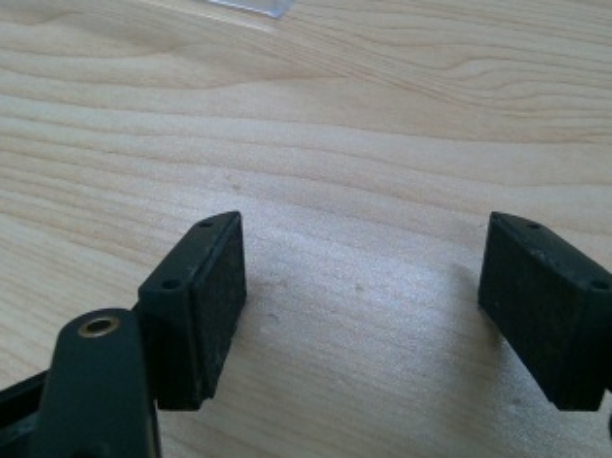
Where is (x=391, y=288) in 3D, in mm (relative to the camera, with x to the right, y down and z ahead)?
(23, 15, 110)

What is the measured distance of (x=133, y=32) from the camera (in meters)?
0.16

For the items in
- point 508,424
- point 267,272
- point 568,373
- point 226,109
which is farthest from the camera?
point 226,109

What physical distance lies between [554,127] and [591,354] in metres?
0.10

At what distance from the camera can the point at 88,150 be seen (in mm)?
137

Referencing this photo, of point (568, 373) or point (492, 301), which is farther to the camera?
point (492, 301)

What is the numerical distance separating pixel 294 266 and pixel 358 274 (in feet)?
0.06

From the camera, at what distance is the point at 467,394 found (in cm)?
9.6

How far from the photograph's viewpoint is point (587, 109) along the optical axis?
5.40 inches

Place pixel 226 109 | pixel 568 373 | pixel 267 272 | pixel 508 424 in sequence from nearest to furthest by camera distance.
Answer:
pixel 568 373 → pixel 508 424 → pixel 267 272 → pixel 226 109

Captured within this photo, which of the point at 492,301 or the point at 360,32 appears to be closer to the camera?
the point at 492,301

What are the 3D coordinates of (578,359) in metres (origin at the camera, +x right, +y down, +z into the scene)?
(0.044, 0.021, 0.065)

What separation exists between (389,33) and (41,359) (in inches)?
5.99

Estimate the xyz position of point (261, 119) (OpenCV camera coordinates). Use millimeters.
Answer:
(-14, -36, 139)

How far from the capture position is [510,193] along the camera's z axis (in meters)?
0.12

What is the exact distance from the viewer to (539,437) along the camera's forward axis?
91 mm

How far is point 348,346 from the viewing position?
10.3 centimetres

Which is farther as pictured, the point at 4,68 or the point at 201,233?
the point at 4,68

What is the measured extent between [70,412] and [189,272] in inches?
1.03

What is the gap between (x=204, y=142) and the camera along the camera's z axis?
13.6 centimetres

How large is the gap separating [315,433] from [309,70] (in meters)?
0.12

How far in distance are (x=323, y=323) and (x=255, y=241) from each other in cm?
3.0

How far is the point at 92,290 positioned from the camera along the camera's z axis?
11.4 cm
